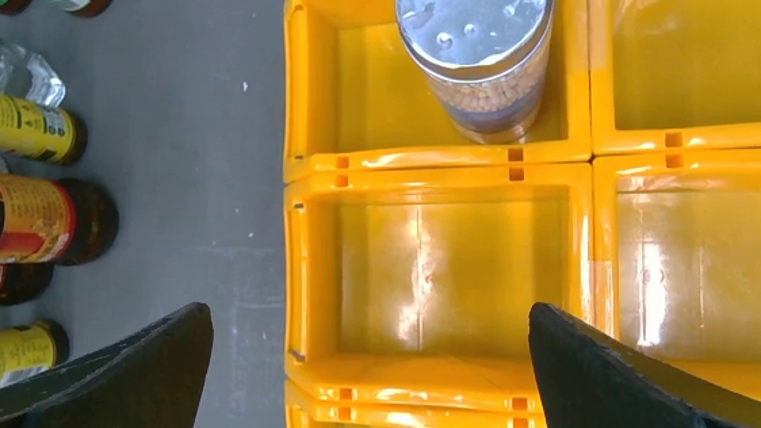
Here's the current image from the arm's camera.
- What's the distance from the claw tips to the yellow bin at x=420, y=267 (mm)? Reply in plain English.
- Distance from the claw tips to the yellow bin at x=420, y=267 is estimated at 197 millimeters.
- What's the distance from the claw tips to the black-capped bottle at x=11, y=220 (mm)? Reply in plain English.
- Distance from the claw tips to the black-capped bottle at x=11, y=220 is estimated at 280 millimeters.
